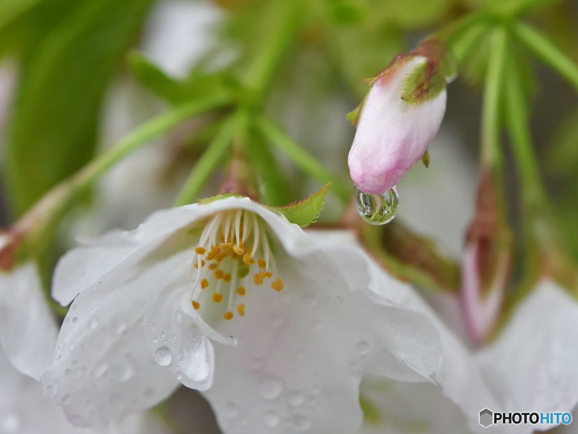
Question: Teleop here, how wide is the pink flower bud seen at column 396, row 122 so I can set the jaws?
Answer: 0.6 centimeters.

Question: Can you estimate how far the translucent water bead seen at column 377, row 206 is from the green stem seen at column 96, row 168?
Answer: 3.2 centimeters.

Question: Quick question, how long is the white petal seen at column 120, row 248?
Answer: 1.8 centimeters.

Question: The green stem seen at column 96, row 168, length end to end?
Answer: 2.5 centimeters.

